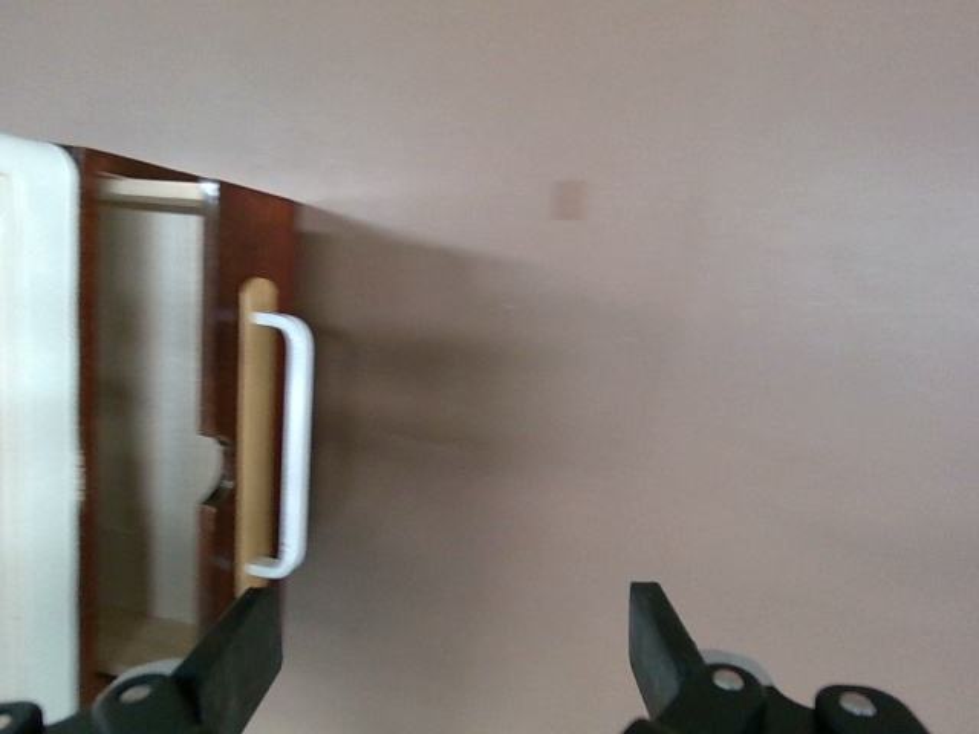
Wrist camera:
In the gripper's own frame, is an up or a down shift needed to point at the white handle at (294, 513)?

down

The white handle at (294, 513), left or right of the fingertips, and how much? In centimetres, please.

12.3 centimetres to the left

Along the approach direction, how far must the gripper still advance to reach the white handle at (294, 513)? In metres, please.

0.233 metres

